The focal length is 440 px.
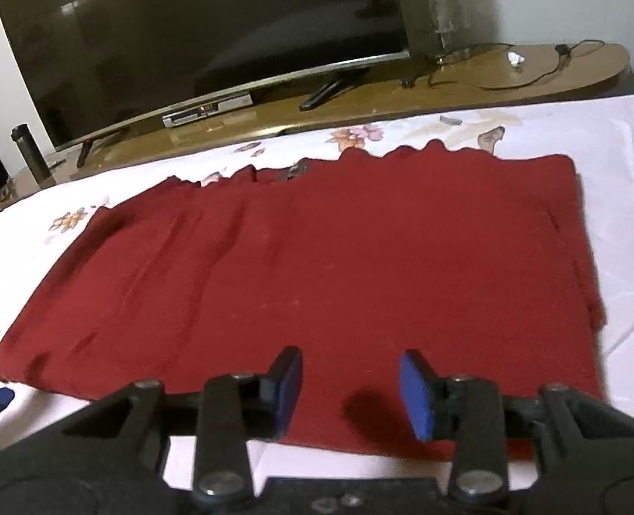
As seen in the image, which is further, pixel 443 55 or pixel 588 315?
pixel 443 55

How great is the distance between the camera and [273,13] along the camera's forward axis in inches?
33.15

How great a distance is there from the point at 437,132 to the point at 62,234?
465 mm

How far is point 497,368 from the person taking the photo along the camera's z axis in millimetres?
184

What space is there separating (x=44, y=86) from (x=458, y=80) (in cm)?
122.5

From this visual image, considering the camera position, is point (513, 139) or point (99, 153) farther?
point (99, 153)

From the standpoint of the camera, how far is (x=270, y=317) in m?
0.253

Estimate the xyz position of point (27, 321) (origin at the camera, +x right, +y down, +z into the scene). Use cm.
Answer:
(-25.6, 5.4, 31.7)

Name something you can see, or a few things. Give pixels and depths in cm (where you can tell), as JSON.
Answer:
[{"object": "low wooden console", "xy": [481, 84], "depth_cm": 74.6}, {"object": "red knitted garment", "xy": [315, 268], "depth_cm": 27.5}, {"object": "clear glass", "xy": [434, 3]}, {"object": "dark bottle", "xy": [25, 149], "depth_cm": 113.7}]

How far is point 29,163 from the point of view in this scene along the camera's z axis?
1160 mm

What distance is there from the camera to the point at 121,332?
280 mm

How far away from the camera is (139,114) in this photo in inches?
43.11

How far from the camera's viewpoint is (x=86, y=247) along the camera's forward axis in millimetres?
382

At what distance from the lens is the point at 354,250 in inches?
10.99

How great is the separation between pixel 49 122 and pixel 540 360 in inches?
59.91

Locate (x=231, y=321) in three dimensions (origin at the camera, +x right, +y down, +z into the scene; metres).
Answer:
(-0.052, 0.039, 0.258)

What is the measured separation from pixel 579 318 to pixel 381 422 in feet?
0.364

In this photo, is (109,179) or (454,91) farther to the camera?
(454,91)
